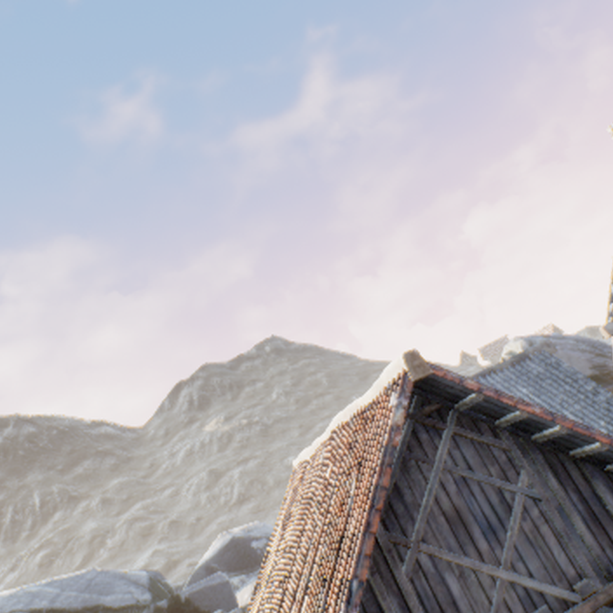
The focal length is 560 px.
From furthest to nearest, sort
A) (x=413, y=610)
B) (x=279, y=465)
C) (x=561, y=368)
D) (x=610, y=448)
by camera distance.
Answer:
(x=279, y=465)
(x=561, y=368)
(x=610, y=448)
(x=413, y=610)

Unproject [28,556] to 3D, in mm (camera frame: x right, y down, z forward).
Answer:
(-34727, 30140, 71717)

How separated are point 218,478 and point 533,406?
78217mm

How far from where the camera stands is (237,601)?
84.5 feet

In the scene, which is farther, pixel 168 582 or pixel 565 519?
pixel 168 582

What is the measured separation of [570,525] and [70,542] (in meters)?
75.5

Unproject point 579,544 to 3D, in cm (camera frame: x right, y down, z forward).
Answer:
(297, 255, 704)

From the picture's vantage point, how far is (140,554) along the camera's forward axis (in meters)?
62.9

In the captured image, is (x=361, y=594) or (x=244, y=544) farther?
(x=244, y=544)

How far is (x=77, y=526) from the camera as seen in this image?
7682cm

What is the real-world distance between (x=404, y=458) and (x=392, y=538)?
0.85m

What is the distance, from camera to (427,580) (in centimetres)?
657

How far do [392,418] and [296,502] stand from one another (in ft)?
17.9

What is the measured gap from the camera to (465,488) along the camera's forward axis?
7018 mm

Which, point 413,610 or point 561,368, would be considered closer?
point 413,610

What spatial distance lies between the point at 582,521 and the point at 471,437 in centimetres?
145

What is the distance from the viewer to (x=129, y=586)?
2505 centimetres

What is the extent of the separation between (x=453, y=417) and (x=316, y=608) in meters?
2.63

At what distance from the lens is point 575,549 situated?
274 inches

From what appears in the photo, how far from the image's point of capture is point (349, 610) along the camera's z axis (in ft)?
18.6

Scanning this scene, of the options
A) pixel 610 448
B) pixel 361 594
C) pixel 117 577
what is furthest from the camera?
pixel 117 577

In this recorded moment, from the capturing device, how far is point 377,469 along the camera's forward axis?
628cm

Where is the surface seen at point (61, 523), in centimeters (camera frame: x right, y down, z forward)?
(-3448, 2936, 8039)
